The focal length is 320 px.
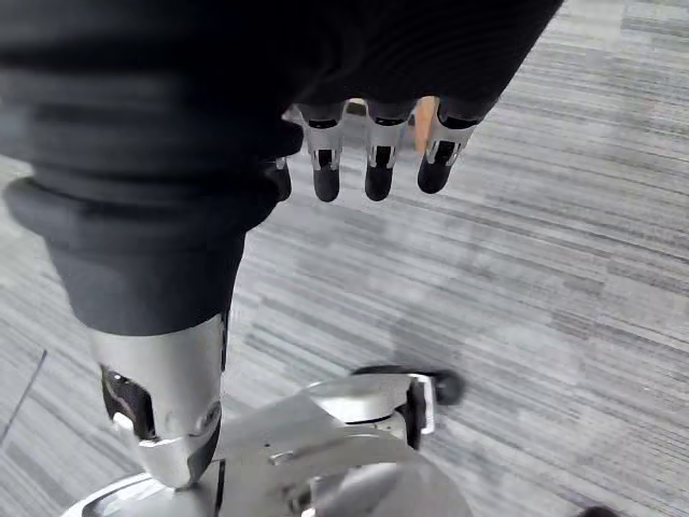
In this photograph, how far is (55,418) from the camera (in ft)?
2.177

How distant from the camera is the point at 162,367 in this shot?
7.2 cm

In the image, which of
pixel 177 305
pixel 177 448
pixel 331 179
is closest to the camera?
pixel 177 305

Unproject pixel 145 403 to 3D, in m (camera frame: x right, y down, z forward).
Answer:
(-0.045, 0.031, 0.078)

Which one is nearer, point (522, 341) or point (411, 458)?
point (411, 458)

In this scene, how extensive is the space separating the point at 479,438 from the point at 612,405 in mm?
209

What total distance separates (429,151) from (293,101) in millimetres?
112

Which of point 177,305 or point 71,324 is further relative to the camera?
point 71,324

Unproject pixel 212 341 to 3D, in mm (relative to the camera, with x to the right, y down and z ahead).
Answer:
(-29, 17, 78)

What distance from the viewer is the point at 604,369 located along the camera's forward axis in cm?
51.6

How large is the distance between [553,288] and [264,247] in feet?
1.821

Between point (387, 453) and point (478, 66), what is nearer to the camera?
point (478, 66)

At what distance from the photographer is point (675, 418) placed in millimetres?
480

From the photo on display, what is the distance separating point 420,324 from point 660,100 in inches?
25.34

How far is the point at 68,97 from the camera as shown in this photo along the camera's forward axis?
41 mm

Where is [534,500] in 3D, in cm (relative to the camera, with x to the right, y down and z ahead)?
(29.9, 34.2, 48.5)

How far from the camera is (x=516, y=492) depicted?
0.492 metres

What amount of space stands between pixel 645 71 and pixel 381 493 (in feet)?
3.011

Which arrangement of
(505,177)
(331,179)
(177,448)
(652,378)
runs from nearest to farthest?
1. (177,448)
2. (331,179)
3. (652,378)
4. (505,177)

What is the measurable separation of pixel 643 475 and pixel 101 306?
0.707 metres

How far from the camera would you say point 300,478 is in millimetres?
170

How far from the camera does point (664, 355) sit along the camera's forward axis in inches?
19.87

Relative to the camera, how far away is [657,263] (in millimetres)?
544
